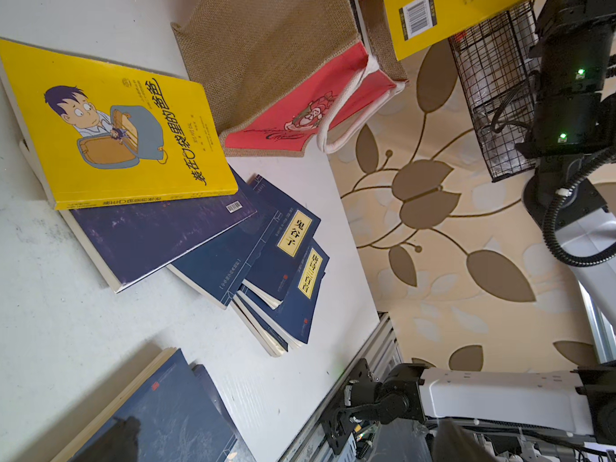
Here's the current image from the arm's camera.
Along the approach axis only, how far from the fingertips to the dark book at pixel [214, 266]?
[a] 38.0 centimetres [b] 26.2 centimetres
b
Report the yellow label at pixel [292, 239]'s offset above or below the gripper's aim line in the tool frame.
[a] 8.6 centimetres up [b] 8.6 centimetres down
b
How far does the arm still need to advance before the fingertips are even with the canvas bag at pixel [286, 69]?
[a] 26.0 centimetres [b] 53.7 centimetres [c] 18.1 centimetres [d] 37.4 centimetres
d
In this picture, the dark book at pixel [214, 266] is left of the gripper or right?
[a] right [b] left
b
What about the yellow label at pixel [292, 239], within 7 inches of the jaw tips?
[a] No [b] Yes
a
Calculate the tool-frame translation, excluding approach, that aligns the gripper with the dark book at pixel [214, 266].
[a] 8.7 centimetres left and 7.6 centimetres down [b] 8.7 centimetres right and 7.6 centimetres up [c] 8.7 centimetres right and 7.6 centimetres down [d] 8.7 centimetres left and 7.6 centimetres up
a
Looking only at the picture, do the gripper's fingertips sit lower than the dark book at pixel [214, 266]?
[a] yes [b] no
a
